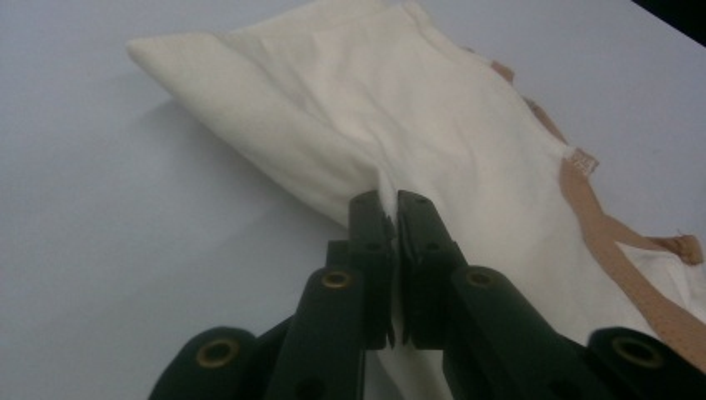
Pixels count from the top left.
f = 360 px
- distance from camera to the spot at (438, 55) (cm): 17.0
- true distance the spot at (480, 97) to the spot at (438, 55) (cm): 3.0
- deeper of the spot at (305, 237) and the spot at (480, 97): spot at (480, 97)
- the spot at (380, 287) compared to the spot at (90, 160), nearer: spot at (380, 287)
